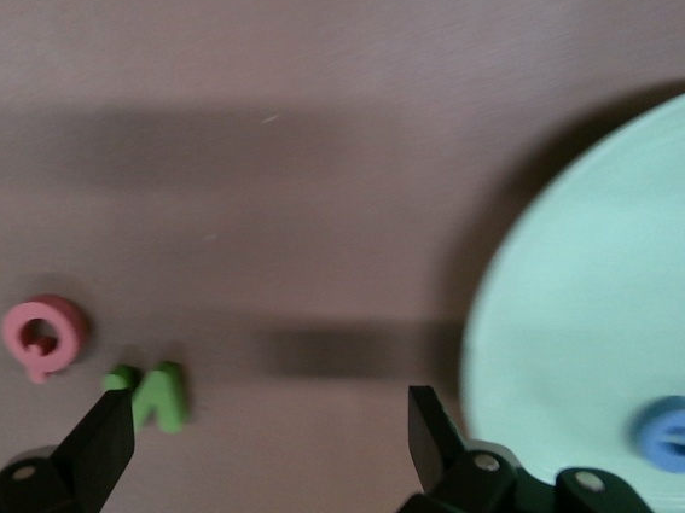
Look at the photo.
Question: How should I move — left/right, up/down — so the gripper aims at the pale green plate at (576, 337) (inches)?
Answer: right by 5 and up by 1

